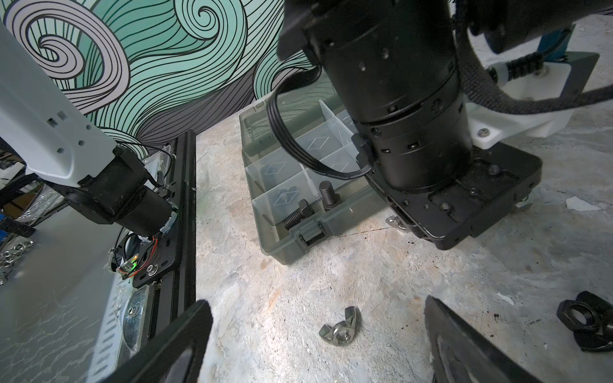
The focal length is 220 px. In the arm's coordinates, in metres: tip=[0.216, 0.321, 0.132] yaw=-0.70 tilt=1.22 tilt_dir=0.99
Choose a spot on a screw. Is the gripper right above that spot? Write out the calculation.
Screw: at (330, 197)
Where the gripper would land: (357, 352)
Error right in the image ≈ -0.008 m
Error up in the image ≈ 0.140 m
Image right, in the arm's axes = (cos(yaw), sin(yaw)) = (cos(-0.70), sin(-0.70)) = (0.765, -0.644)
Image up, in the arm's axes = (-sin(yaw), cos(yaw)) = (0.644, 0.765)
Move = error right × image right + error up × image up = -0.008 × (0.765, -0.644) + 0.140 × (0.644, 0.765) = (0.084, 0.112) m
Goal = tip + move = (0.216, 0.321) + (0.084, 0.112) = (0.300, 0.433) m
Distance to move = √(0.084² + 0.112²) = 0.140 m
Lined up (within 0.02 m)? 0.140 ≥ 0.02, so no
